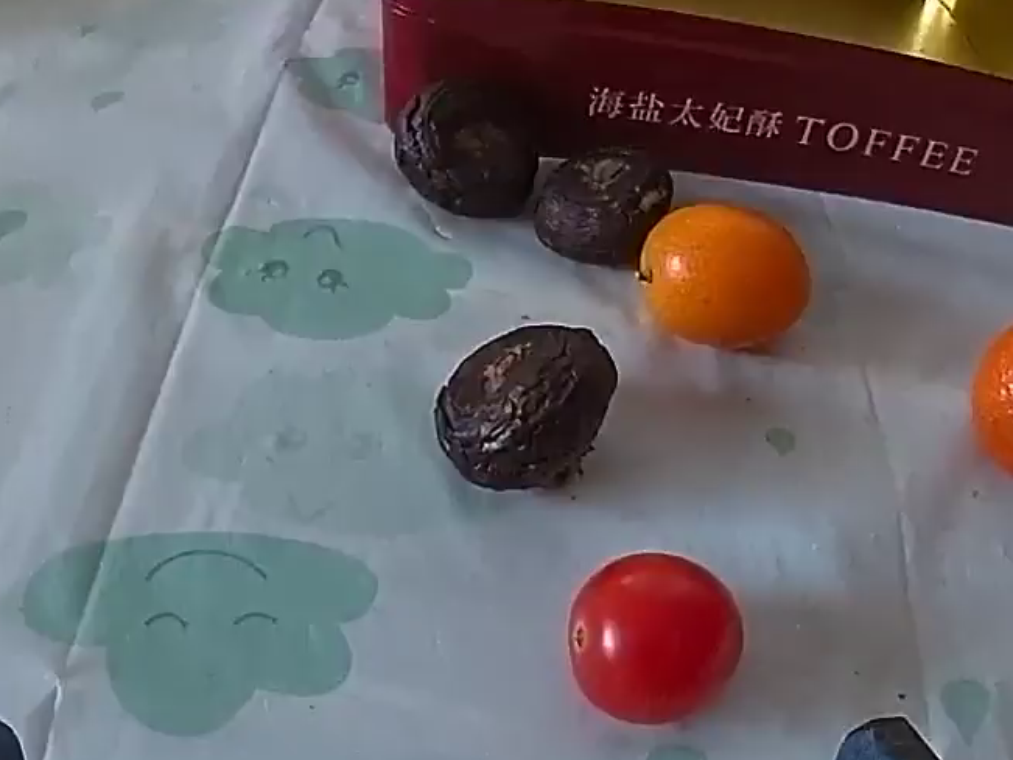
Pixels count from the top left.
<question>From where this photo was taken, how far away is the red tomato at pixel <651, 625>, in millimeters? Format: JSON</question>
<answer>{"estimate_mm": 155}</answer>
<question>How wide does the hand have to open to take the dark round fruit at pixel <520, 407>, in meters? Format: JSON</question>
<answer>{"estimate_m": 0.035}</answer>
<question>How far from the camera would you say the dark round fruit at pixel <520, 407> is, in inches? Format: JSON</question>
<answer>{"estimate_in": 7.1}</answer>
